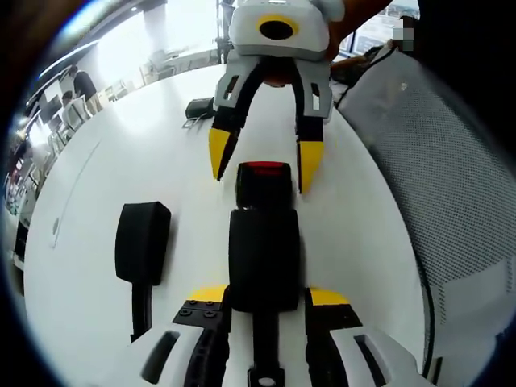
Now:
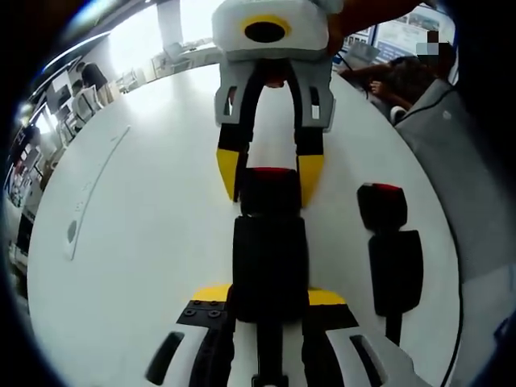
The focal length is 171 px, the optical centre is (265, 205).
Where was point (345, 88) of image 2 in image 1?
hidden
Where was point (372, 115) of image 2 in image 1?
hidden
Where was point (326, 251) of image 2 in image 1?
[198, 224]
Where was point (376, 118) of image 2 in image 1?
hidden
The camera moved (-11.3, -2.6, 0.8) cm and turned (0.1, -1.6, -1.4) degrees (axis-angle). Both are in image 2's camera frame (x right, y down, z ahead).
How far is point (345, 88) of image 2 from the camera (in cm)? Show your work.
Match in image 1: hidden, so can't triangulate
Depth by eye ≈ 34.1 cm
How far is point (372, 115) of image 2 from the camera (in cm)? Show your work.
Match in image 1: hidden, so can't triangulate
Depth by eye ≈ 27.4 cm
